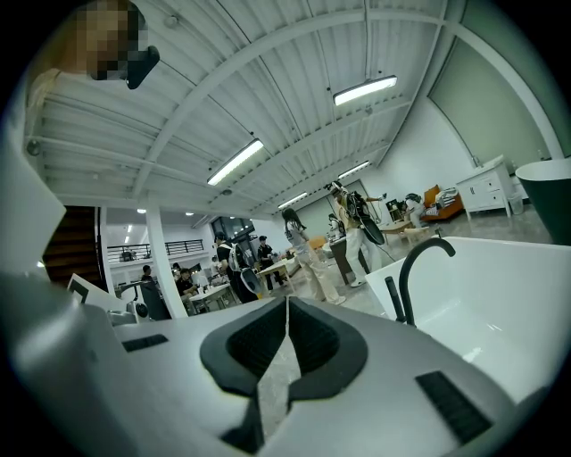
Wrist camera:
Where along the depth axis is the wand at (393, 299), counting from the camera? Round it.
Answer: 37 centimetres
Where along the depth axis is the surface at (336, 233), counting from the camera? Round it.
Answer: 473 centimetres
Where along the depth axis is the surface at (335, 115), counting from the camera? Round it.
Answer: 208 centimetres
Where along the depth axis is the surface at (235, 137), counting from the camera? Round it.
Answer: 187 centimetres
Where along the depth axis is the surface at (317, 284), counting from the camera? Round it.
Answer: 199 centimetres
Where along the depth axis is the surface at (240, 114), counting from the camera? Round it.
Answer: 151 centimetres
